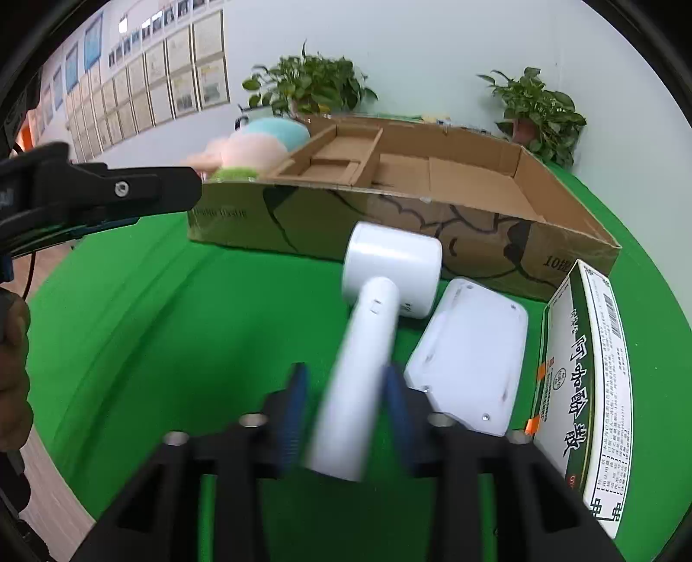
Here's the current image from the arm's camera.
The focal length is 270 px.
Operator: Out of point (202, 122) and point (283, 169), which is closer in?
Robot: Point (283, 169).
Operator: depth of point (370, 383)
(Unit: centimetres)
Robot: Approx. 11.2 centimeters.
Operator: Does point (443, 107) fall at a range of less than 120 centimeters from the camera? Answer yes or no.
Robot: Yes.
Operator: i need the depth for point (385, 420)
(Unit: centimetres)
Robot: Approx. 12.5 centimeters.
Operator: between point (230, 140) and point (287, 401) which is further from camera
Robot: Point (230, 140).
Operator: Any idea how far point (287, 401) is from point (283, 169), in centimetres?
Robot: Approx. 19.2 centimeters.
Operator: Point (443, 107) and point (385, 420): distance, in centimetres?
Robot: Approx. 115.4 centimeters.
